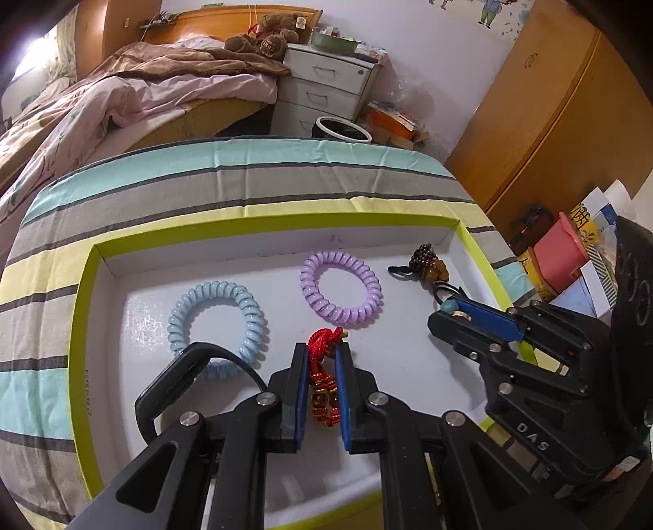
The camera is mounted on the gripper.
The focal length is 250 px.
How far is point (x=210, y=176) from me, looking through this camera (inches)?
7.5in
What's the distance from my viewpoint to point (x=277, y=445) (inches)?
2.4in
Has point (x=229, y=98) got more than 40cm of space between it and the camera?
yep
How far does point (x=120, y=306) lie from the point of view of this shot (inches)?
4.5in
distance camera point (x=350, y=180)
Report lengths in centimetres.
23.7cm
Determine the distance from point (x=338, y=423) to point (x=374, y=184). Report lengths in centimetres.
22.6cm
